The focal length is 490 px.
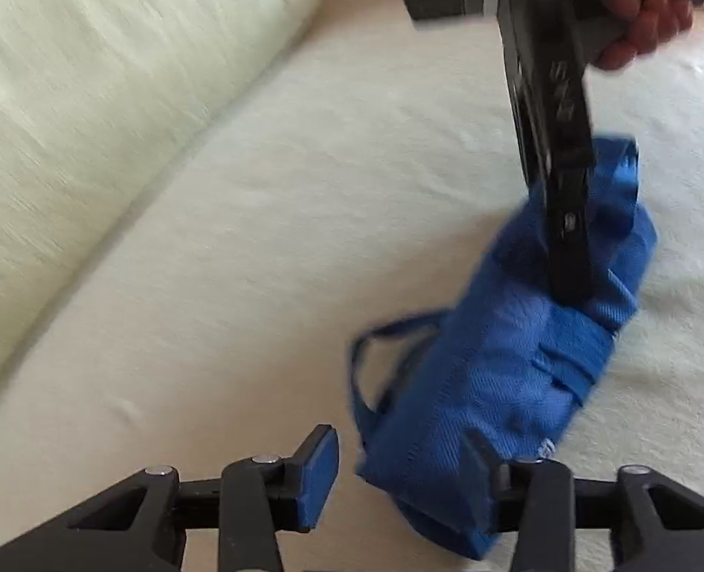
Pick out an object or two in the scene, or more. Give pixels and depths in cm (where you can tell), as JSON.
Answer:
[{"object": "large pale green cushion", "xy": [37, 60], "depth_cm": 36.4}, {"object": "cream sofa seat", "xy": [266, 237], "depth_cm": 39.3}, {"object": "blue shopping bag", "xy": [519, 355]}]

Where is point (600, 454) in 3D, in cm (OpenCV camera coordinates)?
(12.2, 8.2, 21.0)

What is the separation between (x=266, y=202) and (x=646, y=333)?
31.6cm

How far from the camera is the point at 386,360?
291 millimetres

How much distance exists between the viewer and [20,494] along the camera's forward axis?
1.123ft

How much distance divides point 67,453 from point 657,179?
49.8 cm

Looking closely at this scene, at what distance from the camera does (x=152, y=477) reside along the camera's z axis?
0.09m

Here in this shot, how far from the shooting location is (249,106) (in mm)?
556

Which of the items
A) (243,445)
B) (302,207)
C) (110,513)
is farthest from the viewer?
(302,207)

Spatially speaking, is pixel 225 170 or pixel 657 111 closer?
pixel 657 111

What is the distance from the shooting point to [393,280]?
31.9 cm

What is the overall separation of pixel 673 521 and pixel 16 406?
54.3 cm

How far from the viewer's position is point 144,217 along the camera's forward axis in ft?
1.63

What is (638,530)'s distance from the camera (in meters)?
0.06

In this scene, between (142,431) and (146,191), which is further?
(146,191)

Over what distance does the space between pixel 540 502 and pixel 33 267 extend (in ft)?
1.65

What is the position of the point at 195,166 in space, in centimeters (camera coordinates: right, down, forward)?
(-17.4, -13.3, 51.6)

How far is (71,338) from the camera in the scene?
0.43 m
